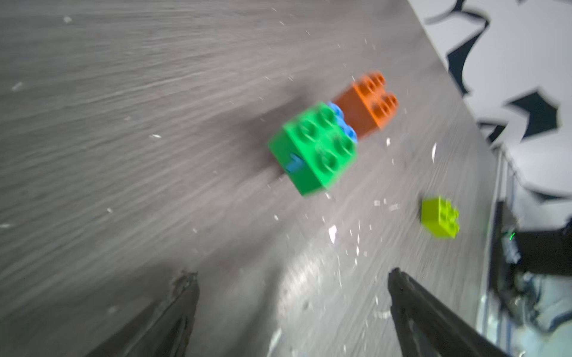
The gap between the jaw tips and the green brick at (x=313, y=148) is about 0.061 meters.
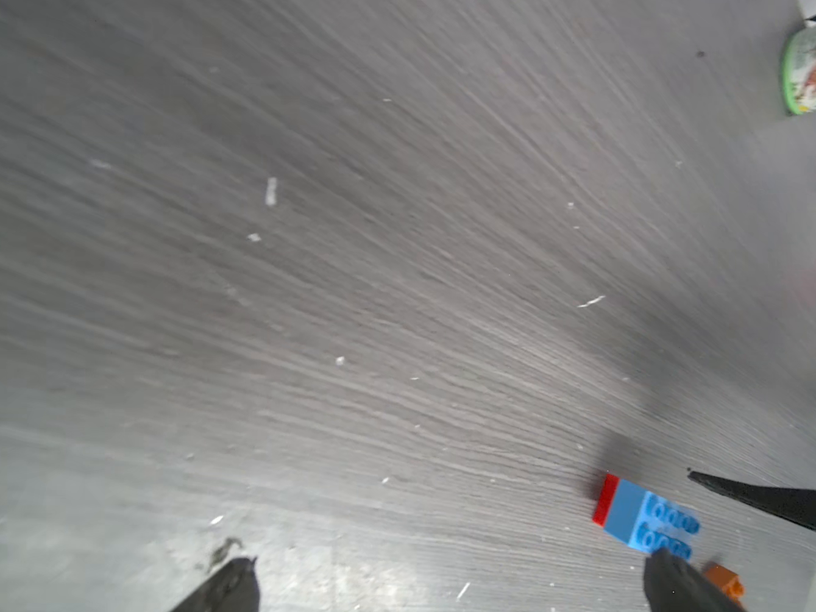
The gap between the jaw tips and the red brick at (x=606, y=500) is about 0.200 meters.
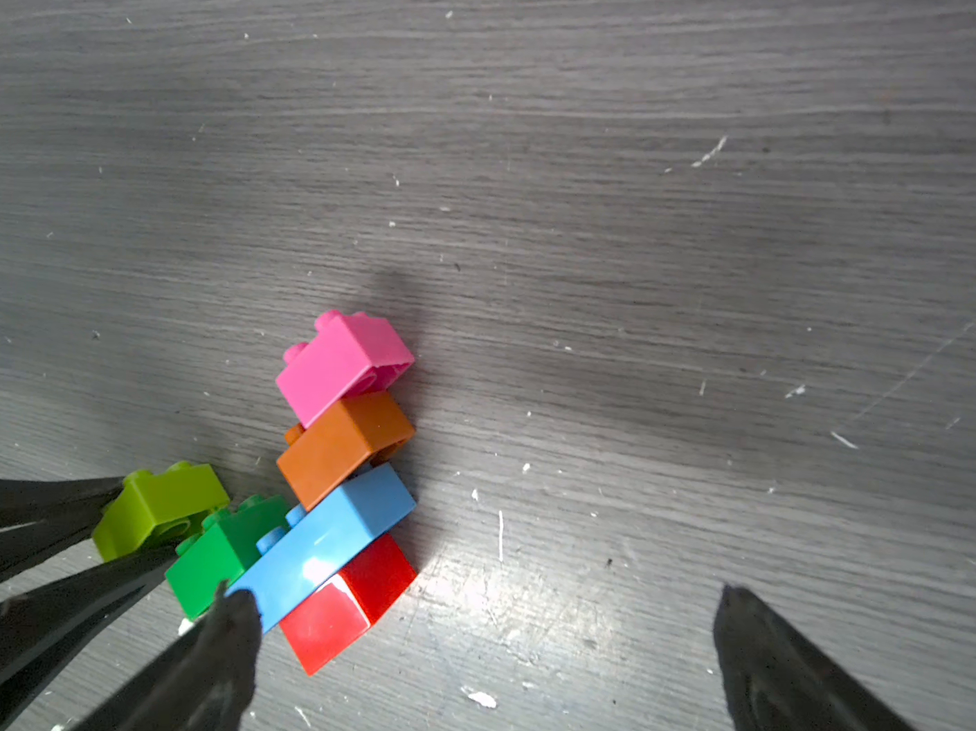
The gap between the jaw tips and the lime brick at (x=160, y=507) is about 0.146 meters.
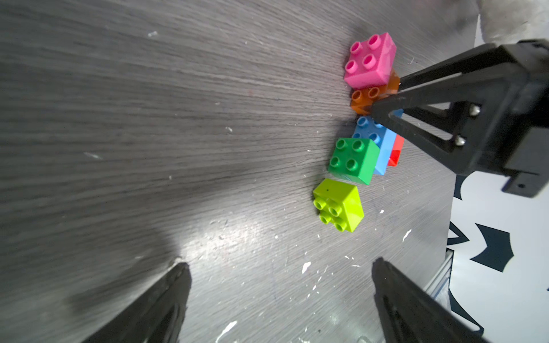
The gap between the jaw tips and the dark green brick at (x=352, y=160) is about 0.098 meters.
